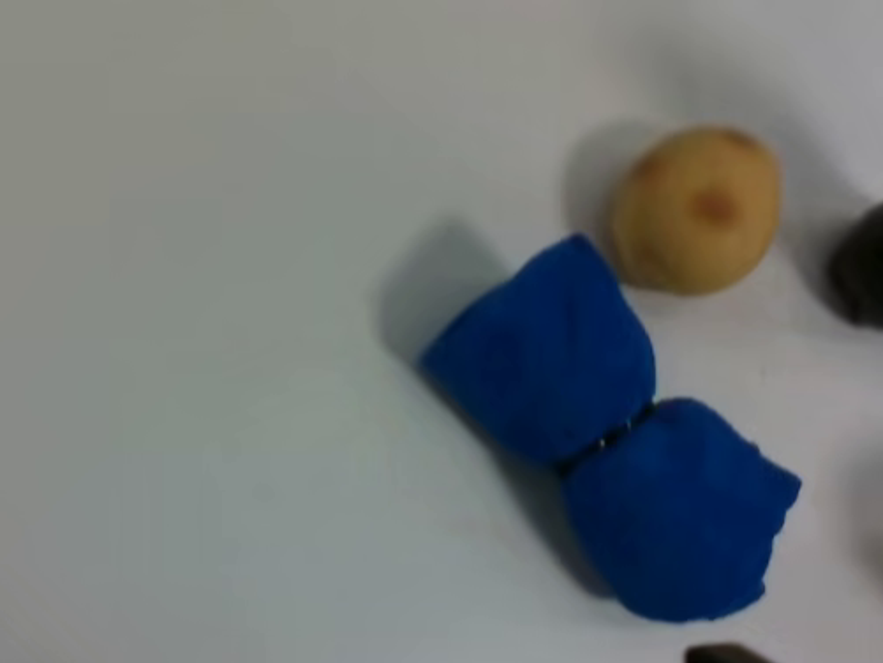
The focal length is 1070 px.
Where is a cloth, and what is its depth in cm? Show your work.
Pixel: (677, 503)
Edge pixels: (490, 290), (759, 596)
Size in the image = √((759 - 490)² + (596 - 290)²) = 407 px
Physical size ≈ 15.0 cm
Distance = focal length × physical size / size in the image = 1070 × 15.0 / 407 = 39.4 cm
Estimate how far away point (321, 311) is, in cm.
42.6
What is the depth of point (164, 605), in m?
0.39
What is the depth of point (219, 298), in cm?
41.7
